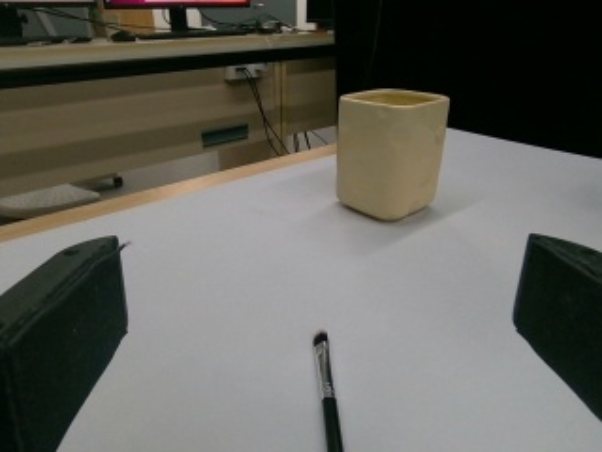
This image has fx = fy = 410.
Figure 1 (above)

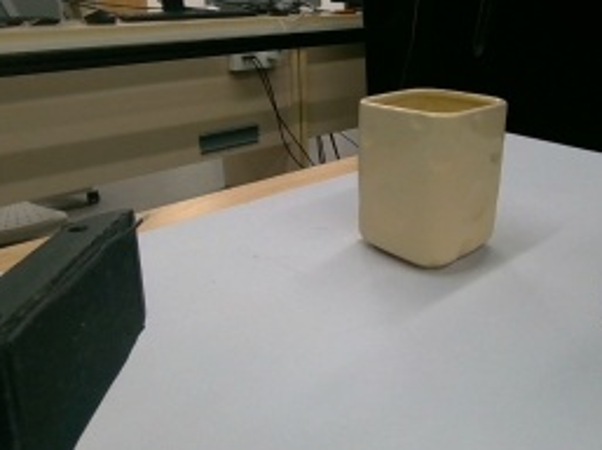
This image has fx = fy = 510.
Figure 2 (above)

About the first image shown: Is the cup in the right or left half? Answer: right
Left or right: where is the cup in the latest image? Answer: right
